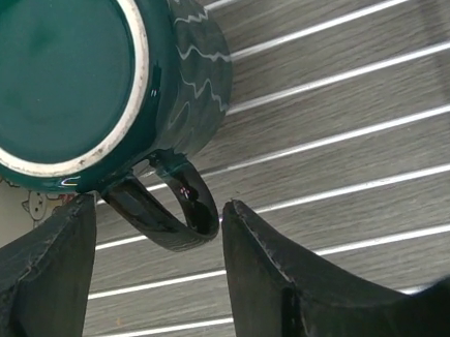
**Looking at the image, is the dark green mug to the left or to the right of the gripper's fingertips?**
left

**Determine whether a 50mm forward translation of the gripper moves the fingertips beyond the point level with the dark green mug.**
yep

